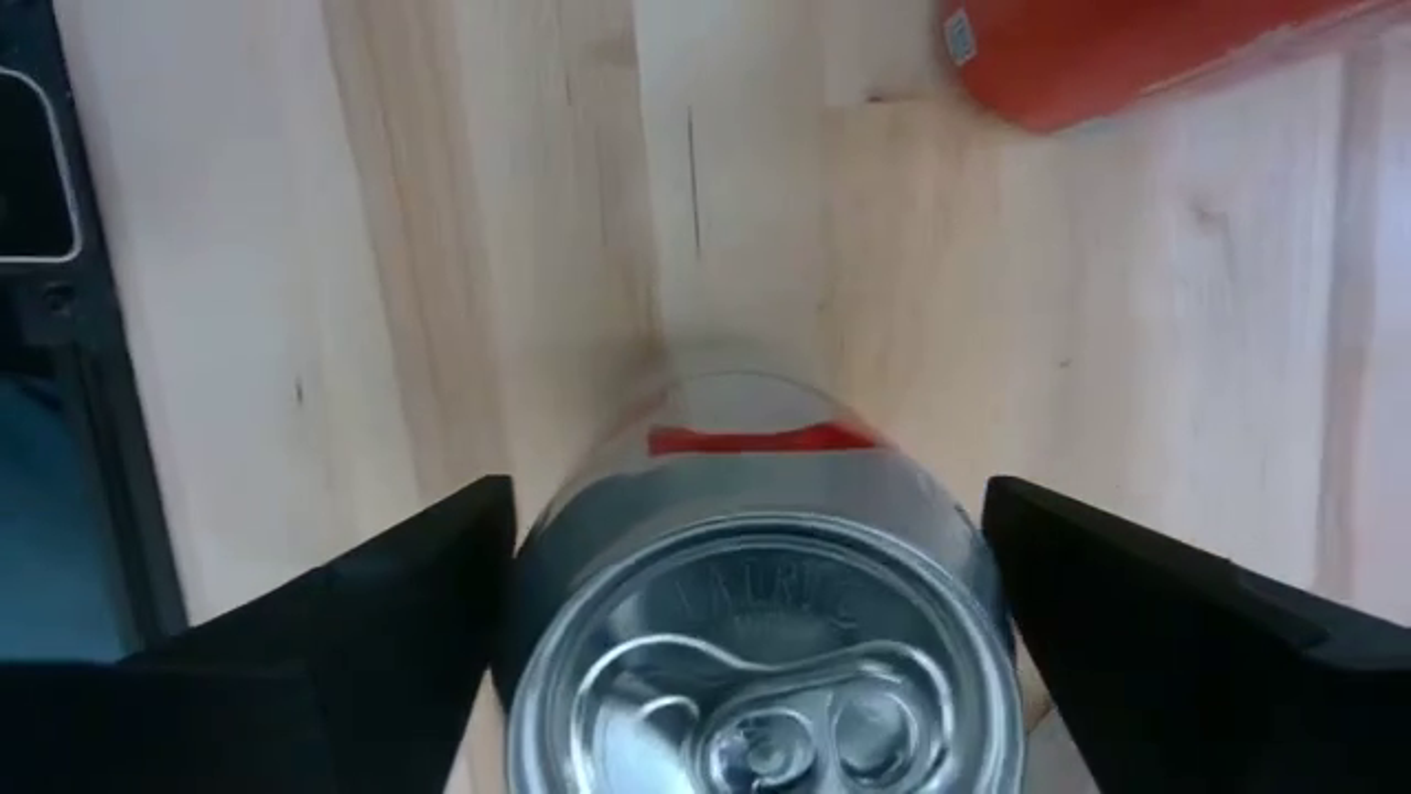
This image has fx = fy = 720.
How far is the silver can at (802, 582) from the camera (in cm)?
8.0
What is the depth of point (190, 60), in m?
0.178
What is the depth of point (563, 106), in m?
0.180
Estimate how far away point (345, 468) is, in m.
0.194
